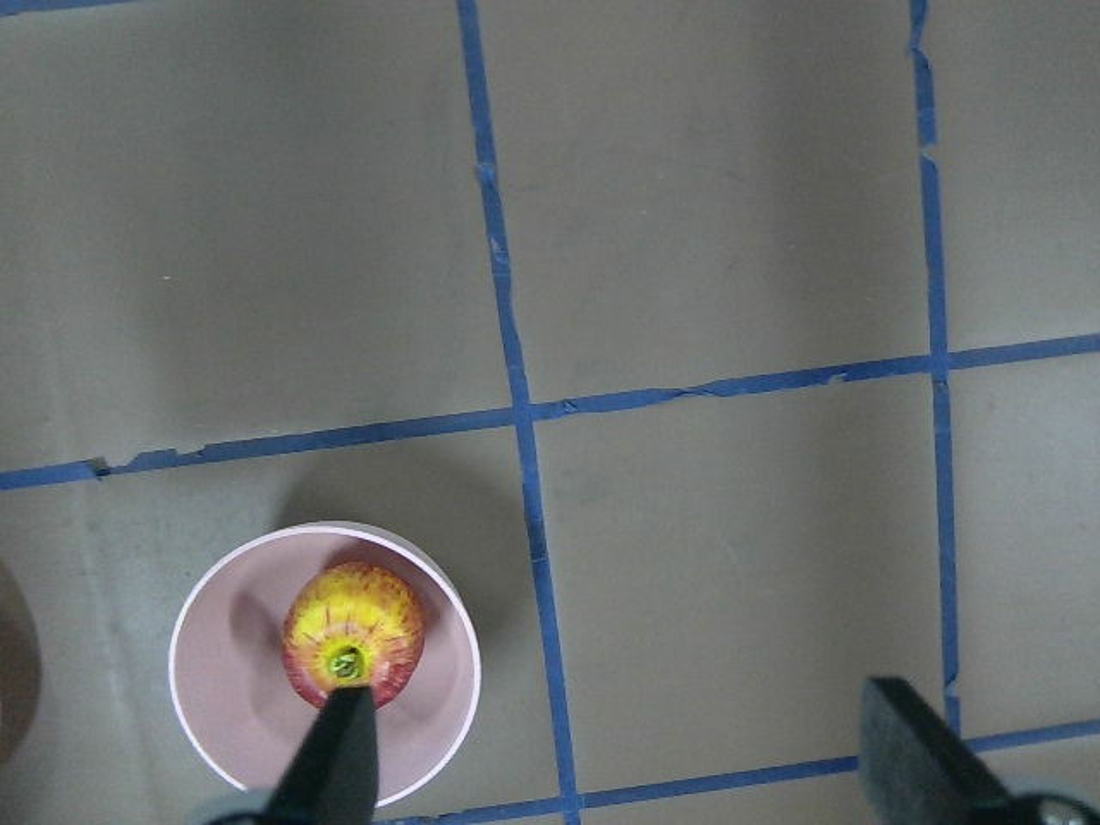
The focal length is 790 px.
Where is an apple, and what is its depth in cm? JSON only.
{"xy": [353, 628], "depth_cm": 38.4}
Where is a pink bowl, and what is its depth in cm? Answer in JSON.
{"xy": [243, 714], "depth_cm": 41.7}
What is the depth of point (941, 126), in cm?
42.5
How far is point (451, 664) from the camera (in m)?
0.435
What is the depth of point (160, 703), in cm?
45.5
